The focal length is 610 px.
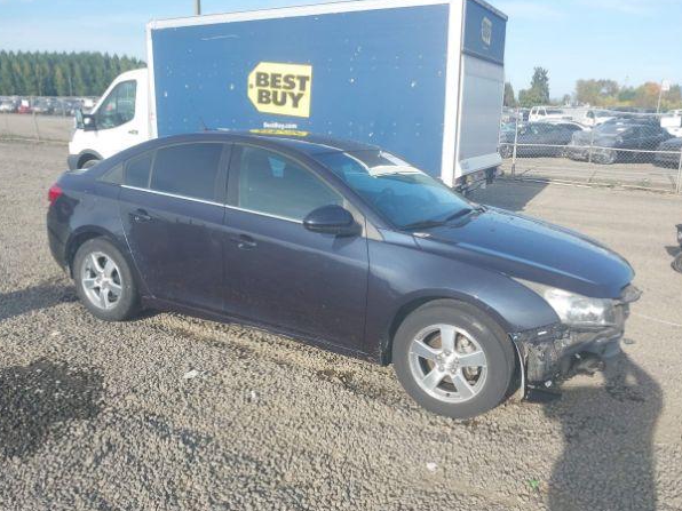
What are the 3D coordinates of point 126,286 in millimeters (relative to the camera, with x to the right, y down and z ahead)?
(-1676, 241, 4751)

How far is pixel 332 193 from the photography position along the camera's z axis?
3.98 meters

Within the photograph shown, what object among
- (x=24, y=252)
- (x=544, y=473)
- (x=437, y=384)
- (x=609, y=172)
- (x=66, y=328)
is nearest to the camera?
(x=544, y=473)

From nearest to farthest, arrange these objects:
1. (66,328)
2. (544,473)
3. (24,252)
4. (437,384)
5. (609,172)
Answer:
(544,473)
(437,384)
(66,328)
(24,252)
(609,172)

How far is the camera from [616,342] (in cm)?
359

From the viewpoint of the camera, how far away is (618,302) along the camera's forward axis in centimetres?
355

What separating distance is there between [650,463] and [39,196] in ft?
35.4

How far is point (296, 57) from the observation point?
8554 mm

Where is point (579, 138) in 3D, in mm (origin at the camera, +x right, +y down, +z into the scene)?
(8155, -3990, 21082)

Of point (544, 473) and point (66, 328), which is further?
point (66, 328)

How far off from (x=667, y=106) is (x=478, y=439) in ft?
252

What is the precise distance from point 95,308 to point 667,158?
17.9 metres

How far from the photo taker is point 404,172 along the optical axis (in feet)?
15.8

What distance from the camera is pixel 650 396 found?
3935 millimetres

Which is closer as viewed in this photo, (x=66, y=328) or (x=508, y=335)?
(x=508, y=335)

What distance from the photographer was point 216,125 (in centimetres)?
951

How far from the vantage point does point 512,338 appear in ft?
11.1

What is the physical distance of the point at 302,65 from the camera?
8.52 m

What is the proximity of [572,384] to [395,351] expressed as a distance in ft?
4.16

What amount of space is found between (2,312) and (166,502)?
314 centimetres

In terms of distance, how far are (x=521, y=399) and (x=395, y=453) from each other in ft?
2.81

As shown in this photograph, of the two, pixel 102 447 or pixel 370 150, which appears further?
pixel 370 150

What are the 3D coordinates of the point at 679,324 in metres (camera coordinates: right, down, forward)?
(2.92, 0.59, 5.32)
